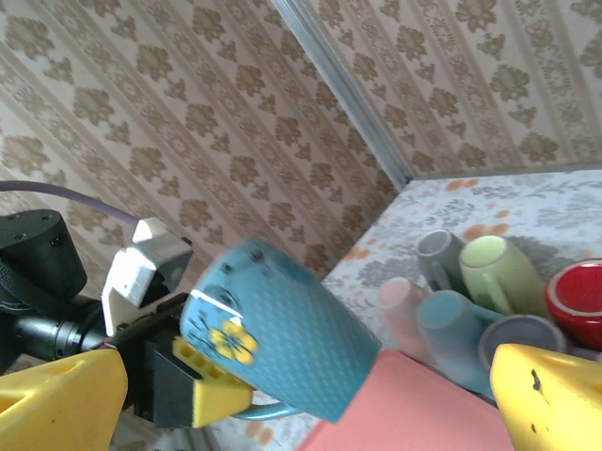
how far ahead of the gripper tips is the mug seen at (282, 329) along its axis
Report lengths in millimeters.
87 millimeters
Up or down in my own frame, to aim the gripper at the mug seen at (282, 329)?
down
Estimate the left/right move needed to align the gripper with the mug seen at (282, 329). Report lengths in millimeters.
left by 12 millimeters
